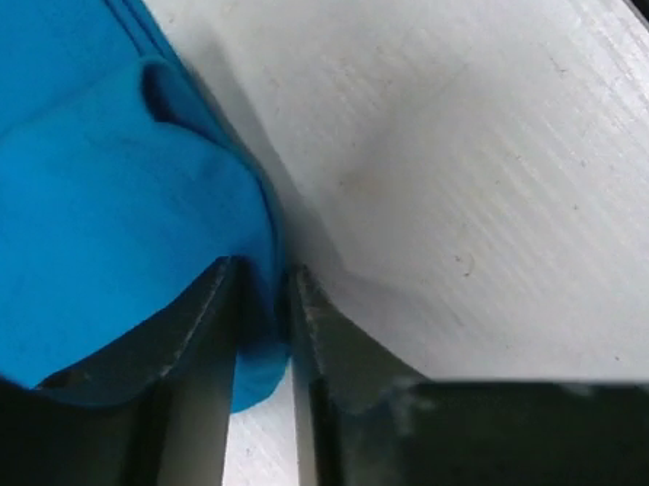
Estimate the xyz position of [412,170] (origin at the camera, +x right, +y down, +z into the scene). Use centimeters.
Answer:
(2.1, -1.7, 13.7)

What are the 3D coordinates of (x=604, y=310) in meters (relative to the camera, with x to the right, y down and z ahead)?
(0.063, 0.015, 0.134)

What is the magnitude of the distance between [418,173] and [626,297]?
5.3 centimetres

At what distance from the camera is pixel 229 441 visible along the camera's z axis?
7.05 inches

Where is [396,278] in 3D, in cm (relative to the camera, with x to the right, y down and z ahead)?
(1.8, 0.9, 14.6)

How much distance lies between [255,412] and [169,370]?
99mm

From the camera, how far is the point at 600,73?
0.390ft

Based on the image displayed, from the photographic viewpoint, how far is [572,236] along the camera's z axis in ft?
0.429

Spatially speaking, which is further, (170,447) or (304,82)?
(304,82)

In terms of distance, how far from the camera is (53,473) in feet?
0.131

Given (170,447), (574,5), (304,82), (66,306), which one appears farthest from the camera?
(66,306)

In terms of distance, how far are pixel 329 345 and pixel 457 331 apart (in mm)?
63

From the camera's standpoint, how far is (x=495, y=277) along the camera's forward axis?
0.139m

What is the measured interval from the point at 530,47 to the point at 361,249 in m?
0.060

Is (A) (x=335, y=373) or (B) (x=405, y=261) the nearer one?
(A) (x=335, y=373)

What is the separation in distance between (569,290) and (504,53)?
0.182 feet

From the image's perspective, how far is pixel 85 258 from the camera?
0.168 meters

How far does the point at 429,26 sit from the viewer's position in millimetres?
125

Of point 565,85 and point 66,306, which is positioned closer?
point 565,85

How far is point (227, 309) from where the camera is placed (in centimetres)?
11.5

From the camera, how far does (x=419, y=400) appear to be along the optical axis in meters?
0.035

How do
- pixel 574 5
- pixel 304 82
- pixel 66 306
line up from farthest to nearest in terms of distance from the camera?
pixel 66 306 > pixel 304 82 > pixel 574 5
